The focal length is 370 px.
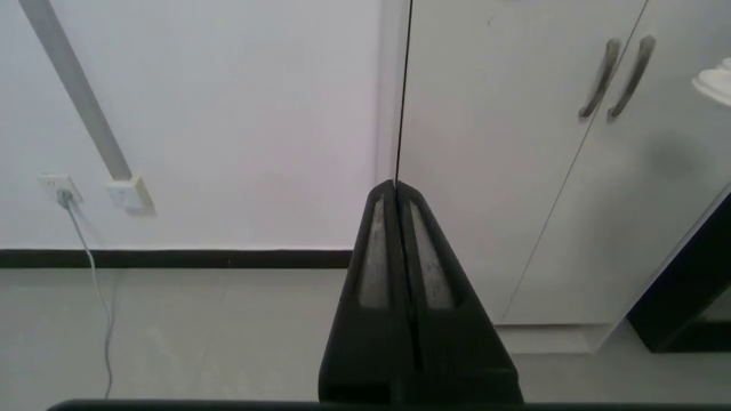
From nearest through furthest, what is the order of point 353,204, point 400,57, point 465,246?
1. point 400,57
2. point 465,246
3. point 353,204

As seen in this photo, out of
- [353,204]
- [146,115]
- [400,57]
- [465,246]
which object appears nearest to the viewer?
[400,57]

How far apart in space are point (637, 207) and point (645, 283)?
8.42 inches

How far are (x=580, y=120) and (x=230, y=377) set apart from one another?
0.850 m

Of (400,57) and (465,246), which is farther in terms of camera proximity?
(465,246)

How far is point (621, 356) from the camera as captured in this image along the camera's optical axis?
911mm

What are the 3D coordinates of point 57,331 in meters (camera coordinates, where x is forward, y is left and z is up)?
(0.888, 0.736, -0.299)

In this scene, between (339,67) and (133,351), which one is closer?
(339,67)

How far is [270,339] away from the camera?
902mm

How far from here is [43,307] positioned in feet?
3.045

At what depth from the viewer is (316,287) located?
1009mm

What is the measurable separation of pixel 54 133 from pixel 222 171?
1.137 feet

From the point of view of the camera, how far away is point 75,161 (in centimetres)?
81.5

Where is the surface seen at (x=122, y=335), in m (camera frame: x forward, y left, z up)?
(0.889, 0.579, -0.307)

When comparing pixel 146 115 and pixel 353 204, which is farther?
pixel 353 204

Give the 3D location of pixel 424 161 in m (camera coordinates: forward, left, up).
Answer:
(0.512, -0.086, 0.065)

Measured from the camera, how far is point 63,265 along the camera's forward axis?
0.997m

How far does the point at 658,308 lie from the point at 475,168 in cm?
70.2

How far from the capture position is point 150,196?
0.877m

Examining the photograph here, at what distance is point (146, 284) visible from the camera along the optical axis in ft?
3.225

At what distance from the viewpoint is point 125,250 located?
97.4 centimetres

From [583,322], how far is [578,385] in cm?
18.9

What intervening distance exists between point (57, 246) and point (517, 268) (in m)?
1.122
